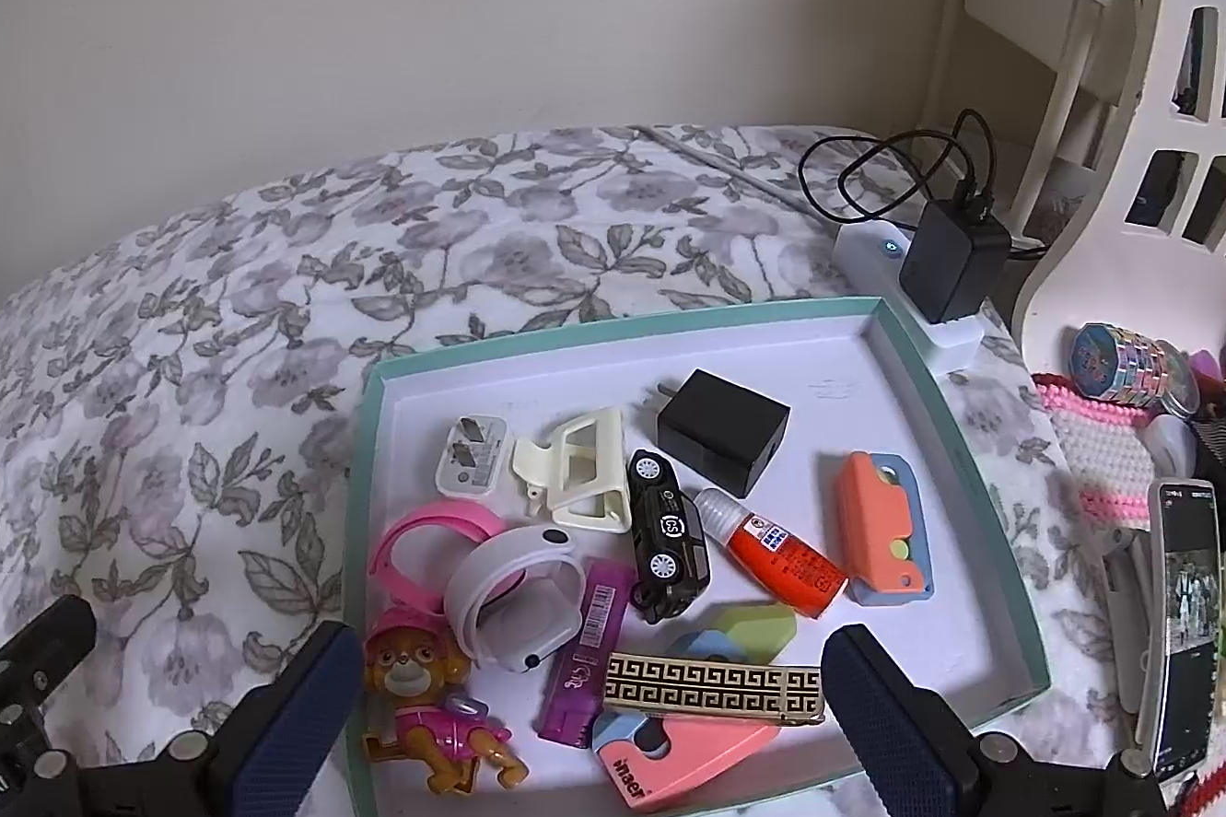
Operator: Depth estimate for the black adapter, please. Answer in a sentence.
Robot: That's 9.6 inches.
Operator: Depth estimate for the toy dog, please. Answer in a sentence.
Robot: That's 7.7 inches.
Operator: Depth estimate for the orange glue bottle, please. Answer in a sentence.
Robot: That's 8.7 inches.
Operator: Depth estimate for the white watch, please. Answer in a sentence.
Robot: That's 8.8 inches.
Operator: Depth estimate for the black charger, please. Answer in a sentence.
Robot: That's 9.8 inches.
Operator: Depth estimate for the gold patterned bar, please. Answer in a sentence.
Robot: That's 7.3 inches.
